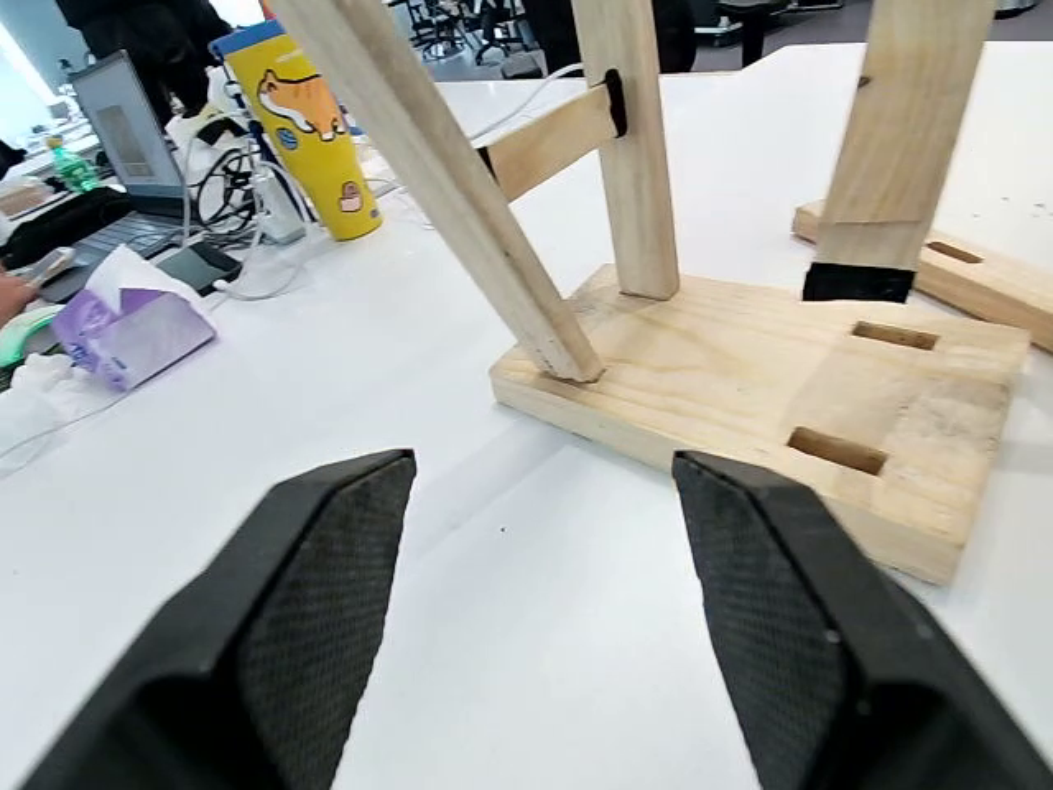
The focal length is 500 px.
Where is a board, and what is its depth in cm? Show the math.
Location: (774, 385)
Endpoints: (572, 295), (993, 464)
Span in pixels = √((993 - 572)² + (464 - 295)²) = 454 px
Actual span ≈ 23.2 cm
Distance = focal length · actual span / span in pixels = 500 · 23.2 / 454 = 25.6 cm
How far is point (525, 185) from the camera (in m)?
0.228
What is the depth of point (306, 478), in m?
0.076
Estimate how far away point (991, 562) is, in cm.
18.3
